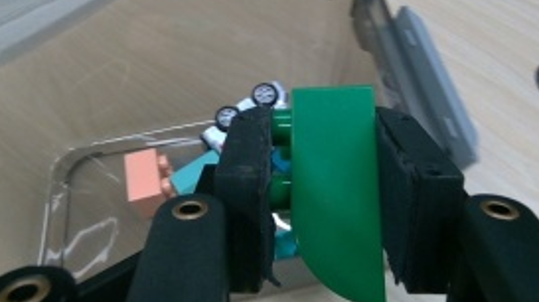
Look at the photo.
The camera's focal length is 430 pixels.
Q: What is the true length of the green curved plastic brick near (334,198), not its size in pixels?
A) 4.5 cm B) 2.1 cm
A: A
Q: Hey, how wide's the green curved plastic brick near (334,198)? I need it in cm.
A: 1.9 cm
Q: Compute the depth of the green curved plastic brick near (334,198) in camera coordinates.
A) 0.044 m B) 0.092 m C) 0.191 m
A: B
